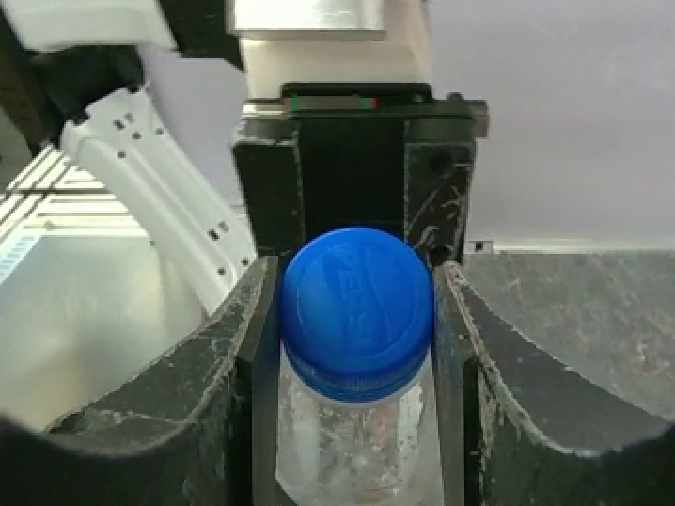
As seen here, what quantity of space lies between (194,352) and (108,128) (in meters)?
0.450

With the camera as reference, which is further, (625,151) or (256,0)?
(625,151)

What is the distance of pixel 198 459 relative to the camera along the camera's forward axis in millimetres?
74

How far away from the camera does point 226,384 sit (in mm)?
90

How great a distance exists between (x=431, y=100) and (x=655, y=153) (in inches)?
22.78

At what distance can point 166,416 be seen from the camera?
8.0cm

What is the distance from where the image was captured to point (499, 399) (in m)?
0.083

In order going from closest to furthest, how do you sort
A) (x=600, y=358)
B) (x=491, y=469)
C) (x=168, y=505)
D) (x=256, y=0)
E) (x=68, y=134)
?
1. (x=168, y=505)
2. (x=491, y=469)
3. (x=256, y=0)
4. (x=68, y=134)
5. (x=600, y=358)

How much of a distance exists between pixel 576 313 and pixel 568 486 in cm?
65.9

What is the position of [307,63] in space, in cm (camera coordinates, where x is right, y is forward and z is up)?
(-0.9, 23.0, 6.0)

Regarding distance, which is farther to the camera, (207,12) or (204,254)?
(204,254)

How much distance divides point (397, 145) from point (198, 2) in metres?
0.151

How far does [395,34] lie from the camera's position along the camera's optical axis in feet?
0.715

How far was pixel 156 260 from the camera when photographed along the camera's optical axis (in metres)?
0.857

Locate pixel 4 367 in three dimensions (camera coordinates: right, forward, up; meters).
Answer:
(-0.335, 0.765, -0.114)

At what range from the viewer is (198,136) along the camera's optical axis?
0.849 metres

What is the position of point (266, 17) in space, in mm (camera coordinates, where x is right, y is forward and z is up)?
(-18, 187, 61)

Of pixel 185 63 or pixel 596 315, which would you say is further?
pixel 185 63

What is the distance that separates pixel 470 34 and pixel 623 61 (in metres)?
0.147

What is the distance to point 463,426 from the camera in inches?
4.20

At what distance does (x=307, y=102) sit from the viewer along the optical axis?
0.232 meters

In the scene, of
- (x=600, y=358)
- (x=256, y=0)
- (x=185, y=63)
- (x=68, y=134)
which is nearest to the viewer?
(x=256, y=0)

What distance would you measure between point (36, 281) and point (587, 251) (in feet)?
2.028
